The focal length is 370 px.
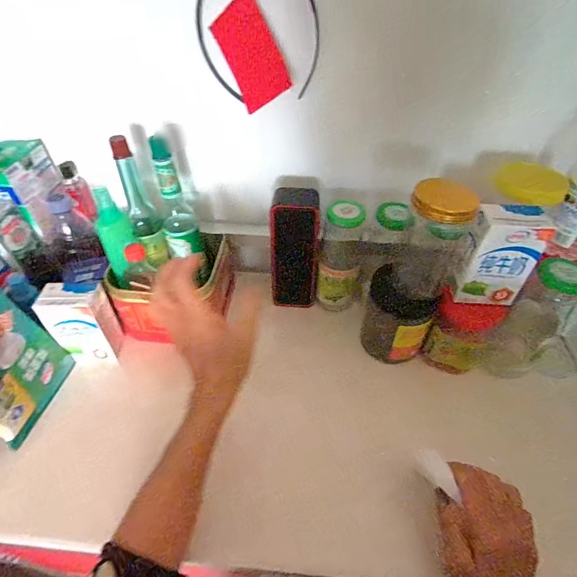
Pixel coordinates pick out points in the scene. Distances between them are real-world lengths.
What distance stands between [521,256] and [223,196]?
0.39 m

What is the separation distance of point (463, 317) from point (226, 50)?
0.40 meters

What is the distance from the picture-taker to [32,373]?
42.7cm

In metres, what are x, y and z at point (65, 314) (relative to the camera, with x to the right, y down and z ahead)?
(-0.262, 0.031, 0.434)

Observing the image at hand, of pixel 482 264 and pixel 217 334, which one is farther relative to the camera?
pixel 482 264

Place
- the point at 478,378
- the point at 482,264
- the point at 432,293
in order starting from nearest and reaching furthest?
the point at 482,264 < the point at 432,293 < the point at 478,378

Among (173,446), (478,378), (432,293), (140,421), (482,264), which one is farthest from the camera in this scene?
(140,421)

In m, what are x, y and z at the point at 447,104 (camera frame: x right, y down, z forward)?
(0.201, -0.233, 0.466)

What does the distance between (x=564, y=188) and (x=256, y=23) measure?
366 millimetres

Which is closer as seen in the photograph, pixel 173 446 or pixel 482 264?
pixel 173 446

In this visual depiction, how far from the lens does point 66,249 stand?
0.51 m

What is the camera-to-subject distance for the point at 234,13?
36.6 cm

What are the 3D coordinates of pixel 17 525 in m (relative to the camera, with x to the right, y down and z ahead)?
(-0.335, 0.293, 0.456)

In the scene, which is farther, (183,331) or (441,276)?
(441,276)

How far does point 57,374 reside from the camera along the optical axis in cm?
46.2

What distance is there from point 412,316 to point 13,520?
0.55 metres

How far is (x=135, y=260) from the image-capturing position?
1.431 ft

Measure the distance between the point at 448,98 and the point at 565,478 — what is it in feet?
1.60

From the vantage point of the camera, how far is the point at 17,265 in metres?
0.47

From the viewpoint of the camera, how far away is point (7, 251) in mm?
460

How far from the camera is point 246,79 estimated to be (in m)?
0.40

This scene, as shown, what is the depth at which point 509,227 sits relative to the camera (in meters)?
0.36

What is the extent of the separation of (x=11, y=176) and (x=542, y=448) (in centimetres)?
73.9
